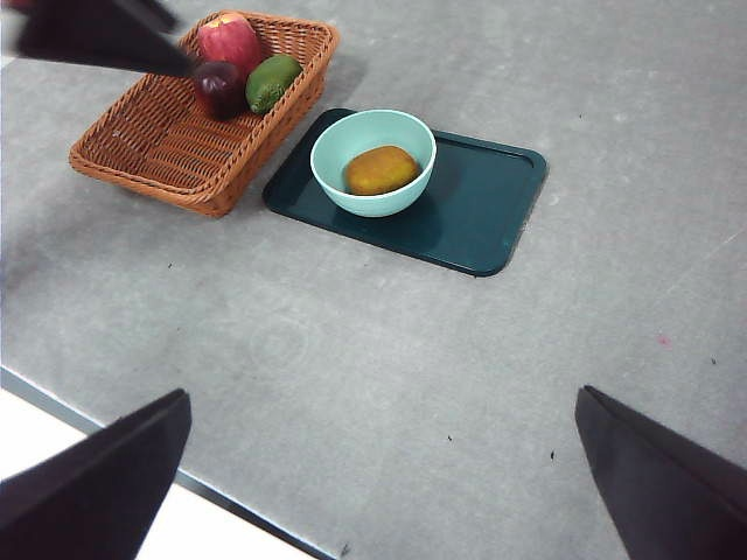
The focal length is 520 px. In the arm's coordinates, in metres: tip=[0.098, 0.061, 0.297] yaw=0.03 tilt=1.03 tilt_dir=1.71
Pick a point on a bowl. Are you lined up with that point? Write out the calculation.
Bowl: pixel (340, 139)
Spot straight below the gripper: below the image
Error right in the image ≈ -0.082 m
Error up in the image ≈ 0.384 m
Image right, in the arm's axes = (cos(yaw), sin(yaw)) = (cos(0.03), sin(0.03)) = (1.000, 0.030)
Image up, in the arm's axes = (-sin(yaw), cos(yaw)) = (-0.030, 1.000)
Move = error right × image right + error up × image up = -0.082 × (1.000, 0.030) + 0.384 × (-0.030, 1.000) = (-0.094, 0.382) m
New position = tip + move = (0.098, 0.061) + (-0.094, 0.382) = (0.004, 0.443) m
Length of the move = √((-0.094)² + 0.382²) = 0.393 m
Lined up (within 0.02 m)? 0.393 ≥ 0.02, so no
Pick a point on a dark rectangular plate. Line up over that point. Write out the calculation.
Dark rectangular plate: pixel (479, 215)
Spot straight below the gripper: below the image
Error right in the image ≈ 0.048 m
Error up in the image ≈ 0.309 m
Image right, in the arm's axes = (cos(yaw), sin(yaw)) = (cos(0.03), sin(0.03)) = (1.000, 0.030)
Image up, in the arm's axes = (-sin(yaw), cos(yaw)) = (-0.030, 1.000)
Move = error right × image right + error up × image up = 0.048 × (1.000, 0.030) + 0.309 × (-0.030, 1.000) = (0.039, 0.310) m
New position = tip + move = (0.098, 0.061) + (0.039, 0.310) = (0.137, 0.371) m
Length of the move = √(0.039² + 0.310²) = 0.312 m
Already lined up (within 0.02 m)? 0.312 ≥ 0.02, so no
